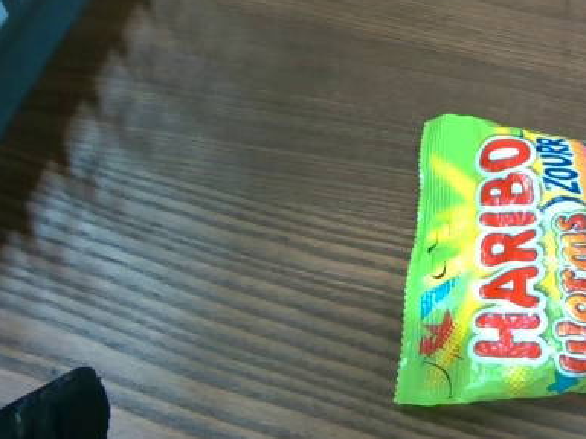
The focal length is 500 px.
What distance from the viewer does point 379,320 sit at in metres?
0.205

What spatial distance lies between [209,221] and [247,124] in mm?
57

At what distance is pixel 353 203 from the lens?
0.231m

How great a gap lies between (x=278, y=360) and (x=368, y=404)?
1.56 inches

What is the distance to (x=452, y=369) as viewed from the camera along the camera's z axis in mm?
174

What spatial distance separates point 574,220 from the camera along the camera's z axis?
184 millimetres

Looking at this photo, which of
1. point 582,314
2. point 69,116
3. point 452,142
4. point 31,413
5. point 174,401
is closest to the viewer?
point 31,413

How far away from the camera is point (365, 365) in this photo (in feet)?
0.648

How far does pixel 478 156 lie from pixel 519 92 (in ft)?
0.229

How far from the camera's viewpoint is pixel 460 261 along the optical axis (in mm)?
192

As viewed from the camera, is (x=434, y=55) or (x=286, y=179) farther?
(x=434, y=55)

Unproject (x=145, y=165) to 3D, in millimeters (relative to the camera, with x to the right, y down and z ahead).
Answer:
(-68, -26, 247)

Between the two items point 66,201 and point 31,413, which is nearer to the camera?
point 31,413

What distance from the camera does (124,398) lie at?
0.198 metres

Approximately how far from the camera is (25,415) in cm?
7.9

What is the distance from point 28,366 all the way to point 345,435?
12.5cm

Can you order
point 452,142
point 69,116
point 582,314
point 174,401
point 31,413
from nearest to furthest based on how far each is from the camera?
point 31,413 → point 582,314 → point 174,401 → point 452,142 → point 69,116

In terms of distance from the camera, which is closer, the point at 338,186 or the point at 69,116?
the point at 338,186

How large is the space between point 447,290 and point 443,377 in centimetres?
3.3

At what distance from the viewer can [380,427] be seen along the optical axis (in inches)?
7.34

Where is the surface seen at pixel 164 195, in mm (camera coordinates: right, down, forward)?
(-58, -11, 238)

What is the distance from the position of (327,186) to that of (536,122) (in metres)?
0.119

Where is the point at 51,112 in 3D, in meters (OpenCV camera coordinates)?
(-0.118, -0.053, 0.263)
